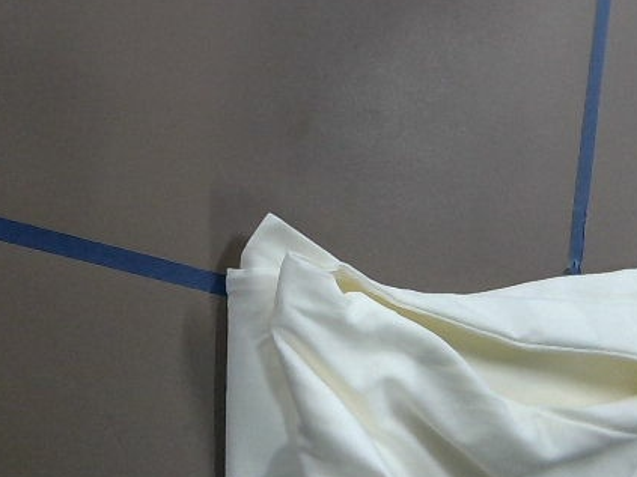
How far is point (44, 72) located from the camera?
0.315 metres

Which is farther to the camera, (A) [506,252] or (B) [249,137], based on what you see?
(A) [506,252]

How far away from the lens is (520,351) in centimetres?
36.6

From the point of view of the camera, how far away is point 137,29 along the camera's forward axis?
0.334 metres

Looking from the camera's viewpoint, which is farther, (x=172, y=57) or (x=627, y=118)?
(x=627, y=118)

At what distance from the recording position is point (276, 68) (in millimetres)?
358

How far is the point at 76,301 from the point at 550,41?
310 millimetres

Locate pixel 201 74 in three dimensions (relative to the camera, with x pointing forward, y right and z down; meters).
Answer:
(0.343, -0.058, -0.082)

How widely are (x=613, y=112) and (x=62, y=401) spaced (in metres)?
0.353

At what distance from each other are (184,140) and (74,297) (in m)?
0.090

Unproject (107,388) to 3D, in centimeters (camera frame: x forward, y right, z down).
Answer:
(31.0, -9.4, 6.7)

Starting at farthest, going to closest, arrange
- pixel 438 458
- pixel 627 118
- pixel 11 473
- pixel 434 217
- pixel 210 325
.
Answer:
1. pixel 627 118
2. pixel 434 217
3. pixel 438 458
4. pixel 210 325
5. pixel 11 473

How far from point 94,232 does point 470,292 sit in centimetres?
19.8

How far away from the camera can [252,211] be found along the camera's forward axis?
0.344 m

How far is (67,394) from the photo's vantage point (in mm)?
304

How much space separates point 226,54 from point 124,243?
10.8 cm

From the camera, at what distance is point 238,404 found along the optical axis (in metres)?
0.324

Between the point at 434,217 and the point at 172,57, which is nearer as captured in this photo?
the point at 172,57

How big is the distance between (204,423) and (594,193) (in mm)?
261

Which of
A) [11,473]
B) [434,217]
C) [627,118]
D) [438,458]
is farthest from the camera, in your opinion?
[627,118]

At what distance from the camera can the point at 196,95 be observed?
0.341m

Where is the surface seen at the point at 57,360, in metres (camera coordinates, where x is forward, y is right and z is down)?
(0.304, -0.115, 0.054)

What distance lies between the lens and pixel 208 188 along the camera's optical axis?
0.338 m
